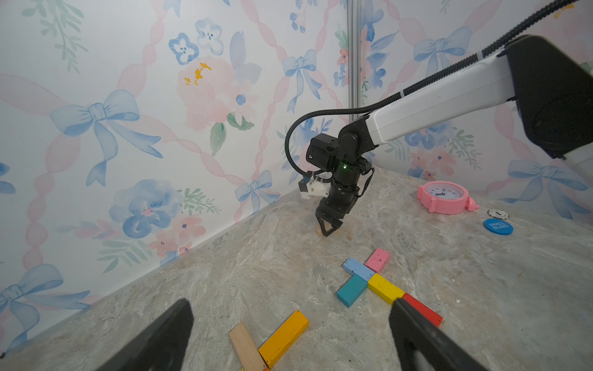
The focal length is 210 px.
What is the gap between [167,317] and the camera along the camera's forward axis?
79mm

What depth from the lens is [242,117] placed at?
0.62 metres

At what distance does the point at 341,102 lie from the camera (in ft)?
2.82

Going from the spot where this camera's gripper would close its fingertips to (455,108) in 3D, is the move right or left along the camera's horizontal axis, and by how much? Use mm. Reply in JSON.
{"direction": "right", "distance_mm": 230}

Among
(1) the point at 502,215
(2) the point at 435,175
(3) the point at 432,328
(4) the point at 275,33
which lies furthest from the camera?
(2) the point at 435,175

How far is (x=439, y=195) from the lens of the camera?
578mm

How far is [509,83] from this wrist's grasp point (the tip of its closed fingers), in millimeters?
350

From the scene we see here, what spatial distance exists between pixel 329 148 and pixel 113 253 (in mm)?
570

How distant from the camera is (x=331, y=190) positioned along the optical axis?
19.17 inches

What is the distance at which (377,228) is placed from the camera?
550 millimetres

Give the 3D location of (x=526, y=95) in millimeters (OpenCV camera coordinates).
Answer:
(268, -100, 237)

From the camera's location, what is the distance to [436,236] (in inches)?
19.56

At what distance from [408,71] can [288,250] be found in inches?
25.71

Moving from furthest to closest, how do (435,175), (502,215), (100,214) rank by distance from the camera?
(435,175), (502,215), (100,214)

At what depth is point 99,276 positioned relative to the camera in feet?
1.65

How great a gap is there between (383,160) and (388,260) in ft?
1.75

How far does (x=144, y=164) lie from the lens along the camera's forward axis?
50.4 centimetres

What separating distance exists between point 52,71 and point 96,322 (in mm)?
478

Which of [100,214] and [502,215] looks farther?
[502,215]

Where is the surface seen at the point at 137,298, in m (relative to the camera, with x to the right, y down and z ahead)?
(-0.360, 0.238, 0.480)

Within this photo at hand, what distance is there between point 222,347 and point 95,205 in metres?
0.41

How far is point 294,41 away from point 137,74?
1.472 feet

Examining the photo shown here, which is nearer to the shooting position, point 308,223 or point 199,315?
point 199,315

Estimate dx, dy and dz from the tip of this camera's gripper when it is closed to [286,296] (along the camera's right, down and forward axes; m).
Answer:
(-0.012, 0.156, 0.333)

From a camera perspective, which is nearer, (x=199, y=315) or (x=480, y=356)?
(x=480, y=356)

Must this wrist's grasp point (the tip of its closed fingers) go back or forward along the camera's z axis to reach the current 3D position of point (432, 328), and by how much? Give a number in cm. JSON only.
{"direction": "back", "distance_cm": 2.2}

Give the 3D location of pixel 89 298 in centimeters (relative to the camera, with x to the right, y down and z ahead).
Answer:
(-49.1, 24.6, 49.9)
